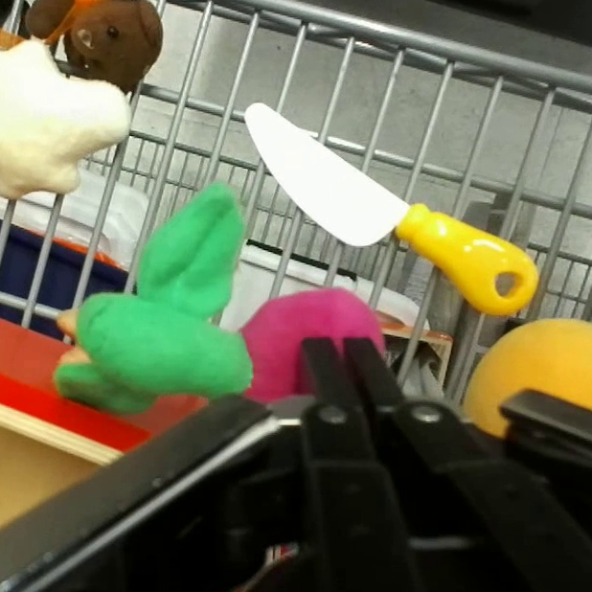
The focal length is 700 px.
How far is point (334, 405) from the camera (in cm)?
13.4
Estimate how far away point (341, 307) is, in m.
0.184
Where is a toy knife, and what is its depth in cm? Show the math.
Position in the image: (340, 197)
Opposite edges: (255, 146), (529, 300)
Span in pixels = √((529 - 255)² + (300 - 146)²) = 314 px
Physical span ≈ 12.2 cm
Distance from the camera = focal length × physical span / span in pixels = 700 × 12.2 / 314 = 27.2 cm
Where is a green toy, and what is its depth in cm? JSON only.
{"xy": [157, 353], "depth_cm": 16.2}
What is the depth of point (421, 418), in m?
0.128
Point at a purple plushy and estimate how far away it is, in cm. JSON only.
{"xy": [331, 315], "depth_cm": 18.2}
